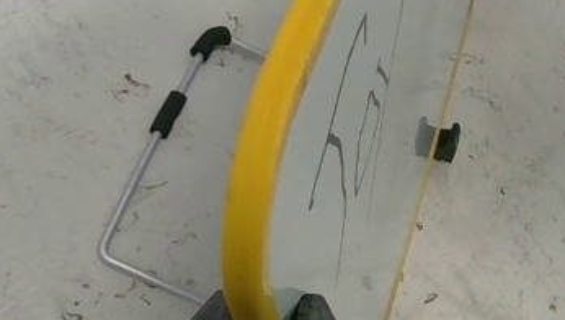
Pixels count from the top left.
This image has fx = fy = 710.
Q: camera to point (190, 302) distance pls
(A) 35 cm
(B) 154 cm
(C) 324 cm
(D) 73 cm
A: (A) 35 cm
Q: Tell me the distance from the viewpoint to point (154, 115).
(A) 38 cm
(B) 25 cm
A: (A) 38 cm
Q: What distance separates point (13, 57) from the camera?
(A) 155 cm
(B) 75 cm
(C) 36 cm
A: (C) 36 cm
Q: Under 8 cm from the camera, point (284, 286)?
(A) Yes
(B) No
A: (B) No
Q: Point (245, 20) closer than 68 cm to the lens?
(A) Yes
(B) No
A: (A) Yes
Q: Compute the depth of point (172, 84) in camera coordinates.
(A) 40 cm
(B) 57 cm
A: (A) 40 cm
